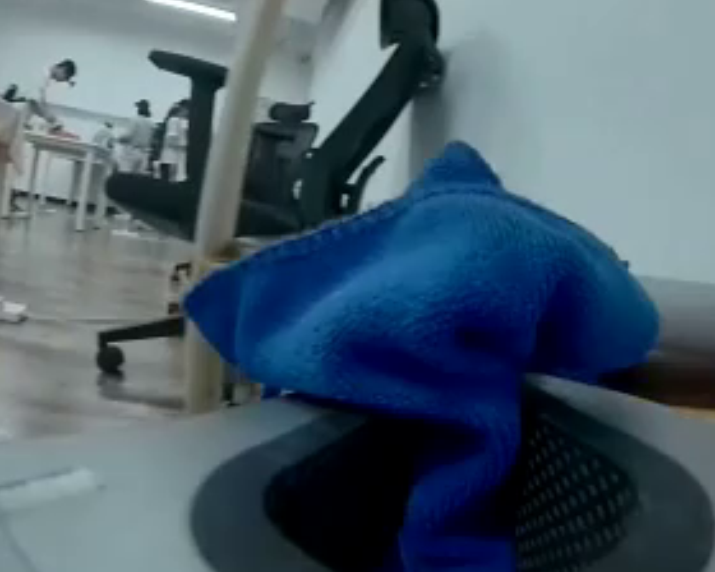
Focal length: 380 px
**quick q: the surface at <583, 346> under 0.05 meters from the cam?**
Nope.

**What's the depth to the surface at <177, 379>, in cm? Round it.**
The camera is 103 centimeters from the surface at <177, 379>.

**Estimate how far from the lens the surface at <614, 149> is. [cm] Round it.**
The depth is 44 centimeters.

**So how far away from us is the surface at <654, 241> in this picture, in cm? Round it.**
Approximately 39 centimeters.

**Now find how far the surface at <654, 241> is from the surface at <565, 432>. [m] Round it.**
Somewhere around 0.46 meters.

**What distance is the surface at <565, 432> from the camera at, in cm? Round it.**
That's 7 centimeters.

